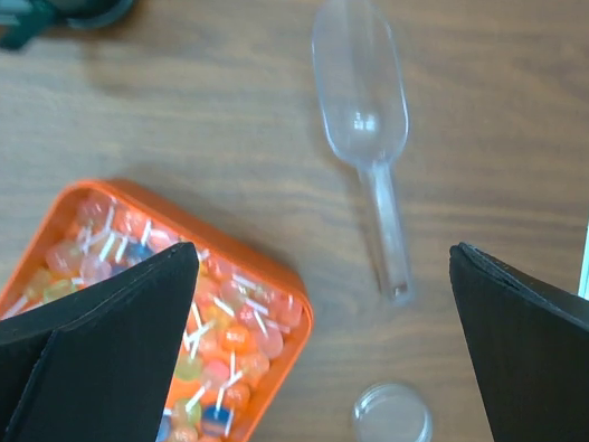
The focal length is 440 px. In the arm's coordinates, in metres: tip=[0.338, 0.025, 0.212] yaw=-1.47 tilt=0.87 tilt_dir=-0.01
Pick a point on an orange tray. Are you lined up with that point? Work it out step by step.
Orange tray: pixel (294, 307)
Going straight down, the gripper lands at: (290, 217)
Error right in the picture ≈ 0.003 m
Error up in the picture ≈ -0.069 m
Picture right, in the arm's axes = (cos(yaw), sin(yaw)) = (cos(-1.47), sin(-1.47)) = (0.101, -0.995)
Picture up, in the arm's axes = (-sin(yaw), cos(yaw)) = (0.995, 0.101)
Move = error right × picture right + error up × picture up = 0.003 × (0.101, -0.995) + (-0.069) × (0.995, 0.101) = (-0.068, -0.010) m
Target = tip + move = (0.338, 0.025) + (-0.068, -0.010) = (0.270, 0.015) m
Distance to move = √((-0.068)² + (-0.010)²) = 0.069 m
Lined up (within 0.02 m)? 0.069 ≥ 0.02, so no
